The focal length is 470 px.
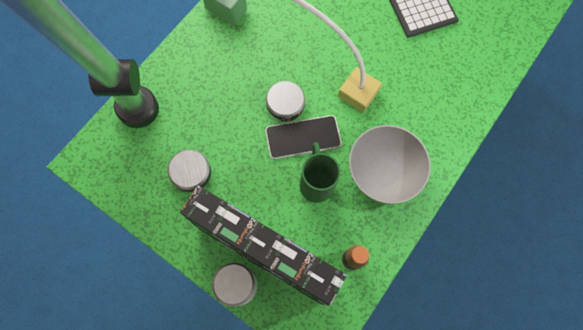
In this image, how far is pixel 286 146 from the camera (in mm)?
988

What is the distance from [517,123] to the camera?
1771 millimetres

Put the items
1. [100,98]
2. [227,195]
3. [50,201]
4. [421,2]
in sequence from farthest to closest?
[100,98]
[50,201]
[421,2]
[227,195]

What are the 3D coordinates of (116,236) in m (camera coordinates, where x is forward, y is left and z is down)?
(1.616, 0.607, 0.249)

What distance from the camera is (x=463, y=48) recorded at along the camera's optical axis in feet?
3.523

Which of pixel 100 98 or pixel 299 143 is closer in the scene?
pixel 299 143

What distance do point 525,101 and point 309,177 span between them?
4.018 ft

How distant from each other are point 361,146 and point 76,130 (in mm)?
1208

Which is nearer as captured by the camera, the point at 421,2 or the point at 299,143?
the point at 299,143

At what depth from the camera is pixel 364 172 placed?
38.52 inches

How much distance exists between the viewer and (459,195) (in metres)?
1.686

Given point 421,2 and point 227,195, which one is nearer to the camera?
point 227,195

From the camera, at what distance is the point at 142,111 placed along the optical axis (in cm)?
97.4

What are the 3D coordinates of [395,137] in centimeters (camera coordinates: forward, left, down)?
(97.3, -21.8, -5.8)

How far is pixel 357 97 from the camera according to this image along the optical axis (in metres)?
0.994

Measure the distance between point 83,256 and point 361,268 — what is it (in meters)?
1.087

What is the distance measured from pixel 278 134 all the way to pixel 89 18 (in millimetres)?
1268

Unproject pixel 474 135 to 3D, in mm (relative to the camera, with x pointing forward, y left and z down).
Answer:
(1014, -399, -65)

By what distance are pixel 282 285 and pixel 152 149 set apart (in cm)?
39.5

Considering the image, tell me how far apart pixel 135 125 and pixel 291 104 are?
332 mm

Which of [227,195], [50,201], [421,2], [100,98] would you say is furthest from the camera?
[100,98]

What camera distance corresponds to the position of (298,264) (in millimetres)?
744

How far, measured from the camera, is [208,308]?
155.6 centimetres
